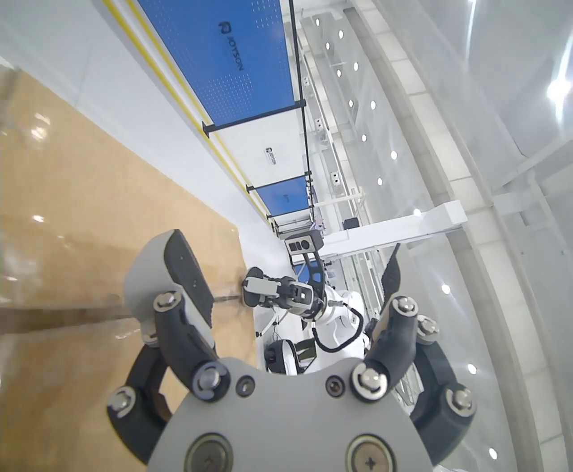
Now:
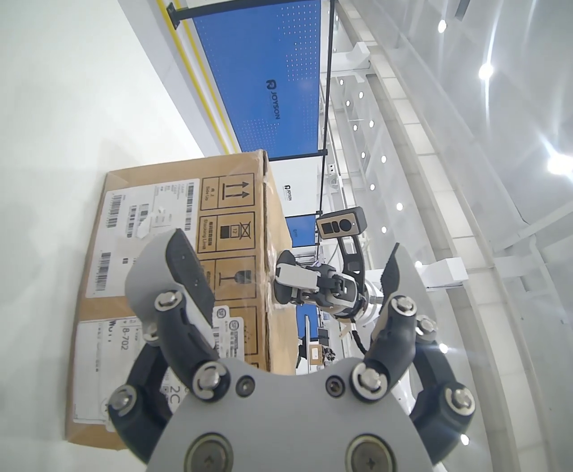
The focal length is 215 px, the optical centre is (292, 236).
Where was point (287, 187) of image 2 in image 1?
[269, 149]
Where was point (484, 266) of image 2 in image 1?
[483, 206]
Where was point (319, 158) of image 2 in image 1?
[298, 111]
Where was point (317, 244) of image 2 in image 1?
[311, 206]
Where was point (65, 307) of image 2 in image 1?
out of view
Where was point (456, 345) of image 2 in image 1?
[458, 286]
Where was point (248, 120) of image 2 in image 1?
[208, 76]
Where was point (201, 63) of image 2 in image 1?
[138, 15]
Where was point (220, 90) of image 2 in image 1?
[168, 44]
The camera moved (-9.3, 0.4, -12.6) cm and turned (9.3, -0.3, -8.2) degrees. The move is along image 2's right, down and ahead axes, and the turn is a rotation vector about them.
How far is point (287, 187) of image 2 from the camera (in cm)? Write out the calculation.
Same point in image 1: (269, 149)
Lens distortion: small
Corrected for the turn = (269, 149) rotated by (-9.3, 0.3, 8.2) degrees = (281, 185)
Parallax in x = 281 - 287 = -6 px, too small to triangulate
Depth ≈ 309.5 cm
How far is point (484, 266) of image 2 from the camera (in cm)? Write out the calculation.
Same point in image 1: (483, 206)
Lens distortion: too large to triangulate
Depth ≈ 479.9 cm
